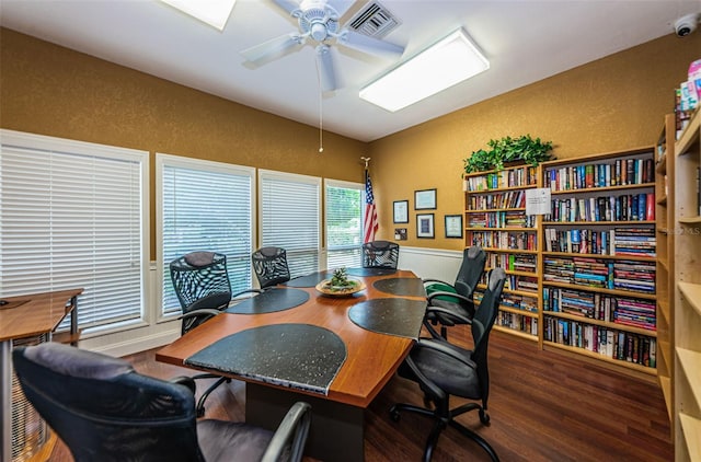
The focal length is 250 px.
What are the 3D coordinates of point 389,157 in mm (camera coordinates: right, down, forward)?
(700, -1332, 4551)

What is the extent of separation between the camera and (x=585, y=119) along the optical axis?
2.57 m

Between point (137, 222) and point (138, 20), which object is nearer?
point (138, 20)

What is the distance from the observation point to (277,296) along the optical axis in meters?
2.03

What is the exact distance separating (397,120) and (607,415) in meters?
3.85

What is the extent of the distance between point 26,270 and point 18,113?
132 cm

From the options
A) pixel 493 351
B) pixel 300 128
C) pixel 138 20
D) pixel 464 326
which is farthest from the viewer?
pixel 300 128

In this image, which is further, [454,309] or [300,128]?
[300,128]

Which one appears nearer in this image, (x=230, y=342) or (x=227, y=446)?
(x=227, y=446)

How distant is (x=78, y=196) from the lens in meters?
2.34

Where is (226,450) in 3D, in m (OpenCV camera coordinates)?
(-0.47, 0.84, 0.96)

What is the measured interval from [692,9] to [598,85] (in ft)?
2.15

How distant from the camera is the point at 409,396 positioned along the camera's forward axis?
6.42 feet

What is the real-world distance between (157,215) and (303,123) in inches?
92.9

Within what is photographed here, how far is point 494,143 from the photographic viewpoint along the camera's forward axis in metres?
3.04

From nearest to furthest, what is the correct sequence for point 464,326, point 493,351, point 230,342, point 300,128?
point 230,342 < point 493,351 < point 464,326 < point 300,128

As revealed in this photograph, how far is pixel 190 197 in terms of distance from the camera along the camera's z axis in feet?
9.78

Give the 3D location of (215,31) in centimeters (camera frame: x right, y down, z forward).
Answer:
(-111, -164, 207)

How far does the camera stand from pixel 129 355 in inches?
101

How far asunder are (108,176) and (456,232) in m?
4.12

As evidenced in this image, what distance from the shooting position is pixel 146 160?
267 cm

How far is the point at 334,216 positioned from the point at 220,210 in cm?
183

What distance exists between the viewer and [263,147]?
11.6ft
